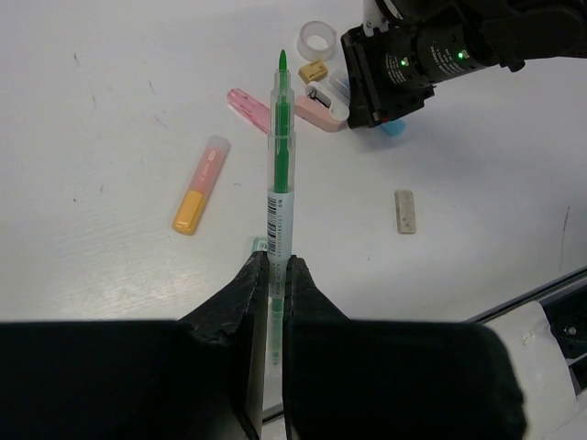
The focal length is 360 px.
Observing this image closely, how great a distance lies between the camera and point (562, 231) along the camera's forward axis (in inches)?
19.86

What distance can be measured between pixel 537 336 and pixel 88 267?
530mm

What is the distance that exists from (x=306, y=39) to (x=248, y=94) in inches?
4.95

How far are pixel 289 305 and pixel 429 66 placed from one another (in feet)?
0.932

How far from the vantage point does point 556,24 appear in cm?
21.2

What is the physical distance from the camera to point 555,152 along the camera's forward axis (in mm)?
535

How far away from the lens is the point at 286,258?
135mm

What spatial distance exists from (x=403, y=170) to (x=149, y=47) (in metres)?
0.349

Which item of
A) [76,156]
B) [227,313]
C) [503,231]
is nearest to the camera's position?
[227,313]

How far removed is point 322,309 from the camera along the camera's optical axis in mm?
88

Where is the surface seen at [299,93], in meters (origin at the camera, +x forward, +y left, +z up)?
(0.460, -0.008, 0.165)

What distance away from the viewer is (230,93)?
0.430 m

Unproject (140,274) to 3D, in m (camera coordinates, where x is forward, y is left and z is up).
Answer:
(0.368, 0.157, -0.053)

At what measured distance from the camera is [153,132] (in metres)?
0.405

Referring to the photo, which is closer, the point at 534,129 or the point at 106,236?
the point at 106,236

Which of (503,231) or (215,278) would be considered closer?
(215,278)

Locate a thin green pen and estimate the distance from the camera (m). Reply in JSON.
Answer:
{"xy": [280, 156], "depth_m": 0.120}

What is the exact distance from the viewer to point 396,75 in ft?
1.101

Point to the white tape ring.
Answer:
(318, 38)
